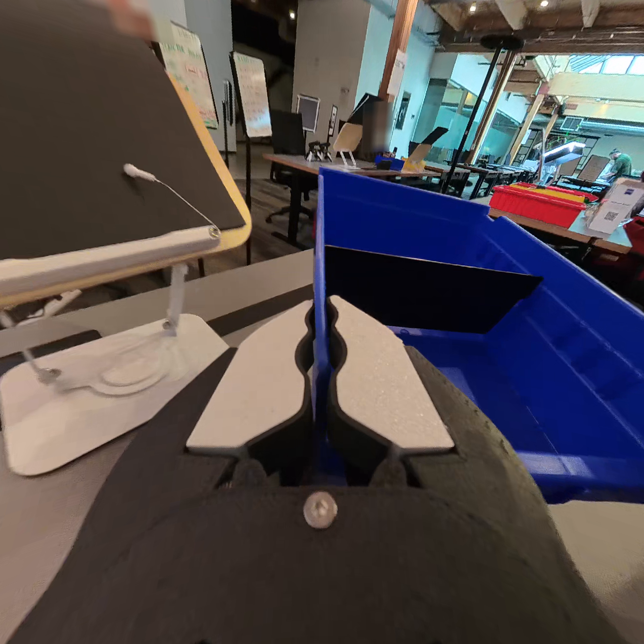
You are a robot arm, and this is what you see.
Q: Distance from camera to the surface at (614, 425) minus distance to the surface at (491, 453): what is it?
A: My estimate is 109 millimetres.
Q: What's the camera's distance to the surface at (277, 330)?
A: Somewhere near 102 millimetres.
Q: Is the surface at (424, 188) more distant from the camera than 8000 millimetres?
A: no
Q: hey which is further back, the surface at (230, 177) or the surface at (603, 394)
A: The farther one is the surface at (230, 177).
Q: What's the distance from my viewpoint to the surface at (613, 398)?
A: 175 millimetres or so.
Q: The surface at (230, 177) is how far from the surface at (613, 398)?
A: Just about 419 millimetres.
